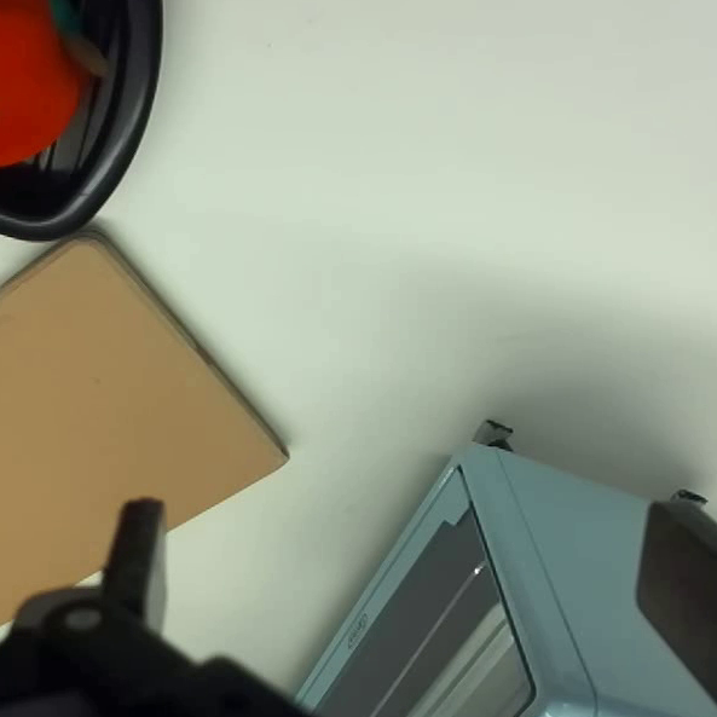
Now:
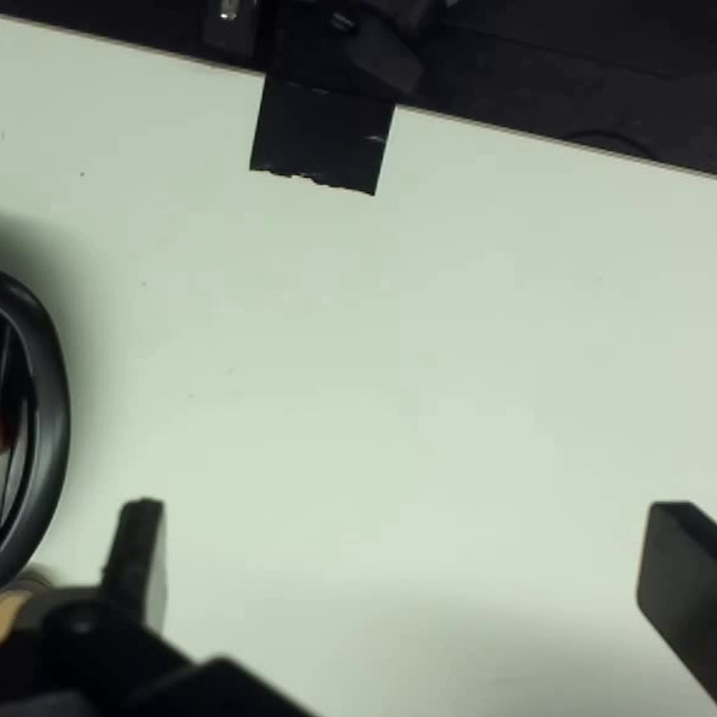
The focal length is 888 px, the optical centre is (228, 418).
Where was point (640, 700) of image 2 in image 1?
[624, 357]
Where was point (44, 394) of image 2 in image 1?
[137, 24]
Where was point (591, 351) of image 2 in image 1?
[652, 17]
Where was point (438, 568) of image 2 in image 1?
[476, 231]
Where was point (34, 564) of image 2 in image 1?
[101, 218]
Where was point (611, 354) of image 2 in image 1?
[668, 22]
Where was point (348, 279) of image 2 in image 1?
out of view
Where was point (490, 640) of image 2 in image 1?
[509, 300]
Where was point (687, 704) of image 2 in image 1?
[662, 361]
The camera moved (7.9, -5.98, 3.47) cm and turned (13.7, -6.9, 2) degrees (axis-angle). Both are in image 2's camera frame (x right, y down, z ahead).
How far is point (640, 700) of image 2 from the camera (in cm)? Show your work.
In image 1: (624, 357)
Lens distortion: small
Corrected for the turn = (624, 357) rotated by (-13.7, 6.9, -2) degrees = (767, 557)
Disparity in y = 557 − 700 = -143 px
Pixels from centre = 557 − 418 = 139 px
Depth = (focal length × move down − pixels from centre × move ahead) ÷ disparity = (888 × (-5.98) − 139 × 3.47) ÷ (-143) = (-5310.24 − 482.33) ÷ (-143) = -5792.57 ÷ (-143) = 40.5 cm
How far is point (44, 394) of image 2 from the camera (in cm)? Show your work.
In image 1: (137, 24)
Lens distortion: small
Corrected for the turn = (137, 24) rotated by (-13.7, 6.9, -2) degrees = (238, 261)
Disparity in x = 238 − 44 = 194 px
Pixels from centre = 238 − 228 = 10 px
Depth = (focal length × move right − pixels from centre × move ahead) ÷ disparity = (888 × 7.9 − 10 × 3.47) ÷ 194 = (7015.2 − 34.7) ÷ 194 = 6980.5 ÷ 194 = 36.0 cm
